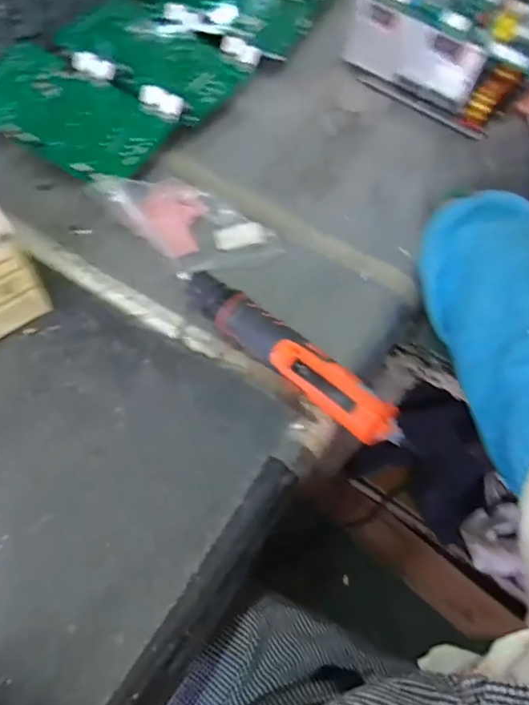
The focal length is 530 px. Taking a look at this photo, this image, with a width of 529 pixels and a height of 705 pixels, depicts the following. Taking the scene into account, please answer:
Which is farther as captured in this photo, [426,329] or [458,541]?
[458,541]

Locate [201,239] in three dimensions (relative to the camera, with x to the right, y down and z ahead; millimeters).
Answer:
(-67, -120, 562)

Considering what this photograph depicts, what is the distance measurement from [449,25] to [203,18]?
30.8cm

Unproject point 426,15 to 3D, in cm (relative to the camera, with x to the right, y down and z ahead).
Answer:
(19.8, -41.2, 65.8)

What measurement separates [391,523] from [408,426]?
22.0 cm

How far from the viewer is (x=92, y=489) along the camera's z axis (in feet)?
1.417

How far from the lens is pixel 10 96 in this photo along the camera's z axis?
23.69 inches

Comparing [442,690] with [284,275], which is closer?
[442,690]

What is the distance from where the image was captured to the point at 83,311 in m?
0.509

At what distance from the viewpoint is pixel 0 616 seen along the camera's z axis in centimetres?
38.4

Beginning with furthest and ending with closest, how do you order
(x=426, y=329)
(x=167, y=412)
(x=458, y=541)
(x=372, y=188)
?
1. (x=458, y=541)
2. (x=372, y=188)
3. (x=426, y=329)
4. (x=167, y=412)

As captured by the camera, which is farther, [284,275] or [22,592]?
[284,275]

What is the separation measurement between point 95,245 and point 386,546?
823 mm

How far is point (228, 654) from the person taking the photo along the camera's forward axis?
1.694 ft

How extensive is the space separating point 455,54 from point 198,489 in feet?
1.992

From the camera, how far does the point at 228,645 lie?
521 mm

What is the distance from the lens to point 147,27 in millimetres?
687

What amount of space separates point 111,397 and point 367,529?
73.1 centimetres

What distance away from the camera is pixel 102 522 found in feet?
1.381

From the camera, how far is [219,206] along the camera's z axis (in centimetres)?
57.1

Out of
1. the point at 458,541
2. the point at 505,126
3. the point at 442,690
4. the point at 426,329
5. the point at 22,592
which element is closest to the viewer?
the point at 442,690

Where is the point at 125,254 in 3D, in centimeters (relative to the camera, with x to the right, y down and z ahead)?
(-14.7, -10.3, 55.5)

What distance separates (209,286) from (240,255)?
66mm
